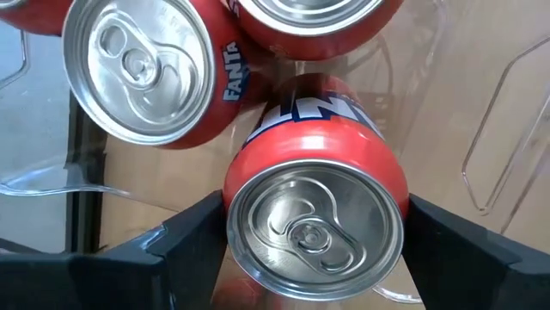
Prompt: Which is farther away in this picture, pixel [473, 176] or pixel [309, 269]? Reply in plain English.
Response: The farther one is pixel [473, 176].

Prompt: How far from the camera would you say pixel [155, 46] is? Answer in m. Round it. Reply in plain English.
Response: It's about 0.09 m away.

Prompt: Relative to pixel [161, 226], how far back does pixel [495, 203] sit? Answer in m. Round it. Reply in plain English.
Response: 0.13 m farther.

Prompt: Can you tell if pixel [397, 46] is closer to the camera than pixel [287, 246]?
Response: No

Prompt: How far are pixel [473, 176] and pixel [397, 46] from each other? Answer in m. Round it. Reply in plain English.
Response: Around 0.11 m, point to point.

